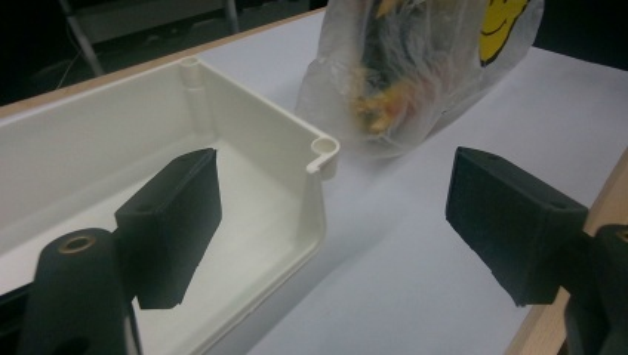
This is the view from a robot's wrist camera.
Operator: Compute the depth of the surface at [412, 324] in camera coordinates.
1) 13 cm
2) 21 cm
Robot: 2) 21 cm
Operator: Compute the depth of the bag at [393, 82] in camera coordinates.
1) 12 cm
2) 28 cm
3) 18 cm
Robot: 2) 28 cm
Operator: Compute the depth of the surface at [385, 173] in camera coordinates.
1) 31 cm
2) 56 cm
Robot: 1) 31 cm
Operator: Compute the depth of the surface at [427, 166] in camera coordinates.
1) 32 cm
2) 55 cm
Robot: 1) 32 cm
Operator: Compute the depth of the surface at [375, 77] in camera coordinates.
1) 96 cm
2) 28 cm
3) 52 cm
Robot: 2) 28 cm
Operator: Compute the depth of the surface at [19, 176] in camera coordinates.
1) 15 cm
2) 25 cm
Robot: 2) 25 cm
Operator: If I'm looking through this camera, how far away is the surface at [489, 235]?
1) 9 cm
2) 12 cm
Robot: 1) 9 cm
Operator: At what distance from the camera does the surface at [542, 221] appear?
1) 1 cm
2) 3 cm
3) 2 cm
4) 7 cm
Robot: 4) 7 cm
